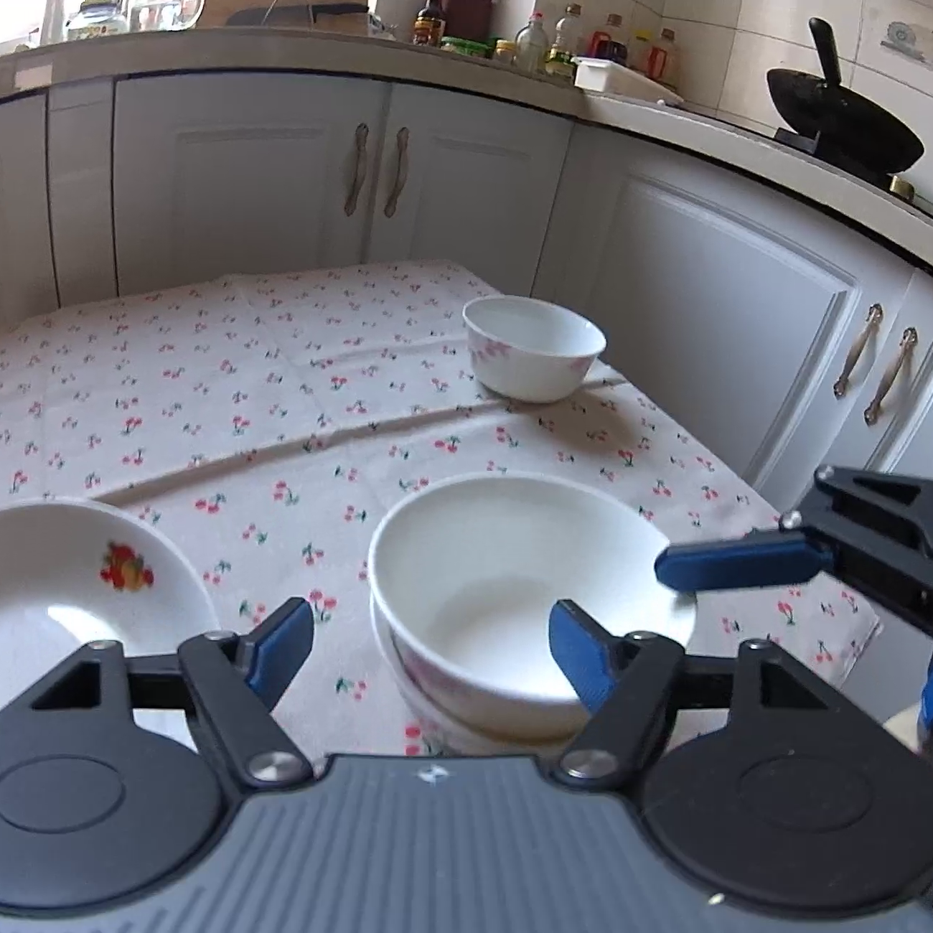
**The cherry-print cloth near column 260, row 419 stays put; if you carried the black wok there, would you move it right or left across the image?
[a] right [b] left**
[b]

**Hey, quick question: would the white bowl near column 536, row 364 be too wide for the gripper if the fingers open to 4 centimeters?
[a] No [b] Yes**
[b]

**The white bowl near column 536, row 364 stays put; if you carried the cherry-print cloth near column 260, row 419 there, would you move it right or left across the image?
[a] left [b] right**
[b]

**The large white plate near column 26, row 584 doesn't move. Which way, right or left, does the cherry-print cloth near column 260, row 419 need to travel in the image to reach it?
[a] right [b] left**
[b]

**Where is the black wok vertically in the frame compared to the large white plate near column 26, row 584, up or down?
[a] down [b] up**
[b]

